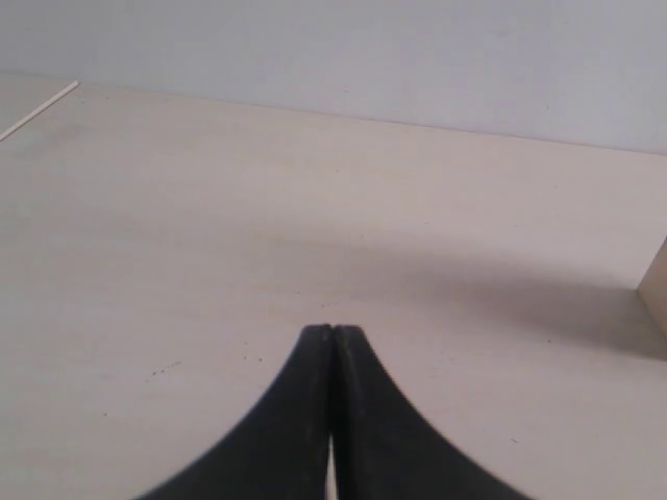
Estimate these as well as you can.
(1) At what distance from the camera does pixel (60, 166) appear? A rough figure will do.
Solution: From where the picture was taken, pixel (60, 166) is about 495 mm away.
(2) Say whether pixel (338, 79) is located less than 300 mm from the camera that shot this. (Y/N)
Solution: N
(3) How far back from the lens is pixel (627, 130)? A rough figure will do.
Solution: The range from the camera to pixel (627, 130) is 636 mm.
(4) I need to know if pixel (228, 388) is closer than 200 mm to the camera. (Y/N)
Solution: N
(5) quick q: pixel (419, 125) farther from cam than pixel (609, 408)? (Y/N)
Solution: Y
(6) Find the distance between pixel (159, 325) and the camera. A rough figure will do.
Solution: The scene depth at pixel (159, 325) is 345 mm.
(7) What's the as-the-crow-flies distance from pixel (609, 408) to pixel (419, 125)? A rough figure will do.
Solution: A string stretched from pixel (609, 408) to pixel (419, 125) would measure 415 mm.
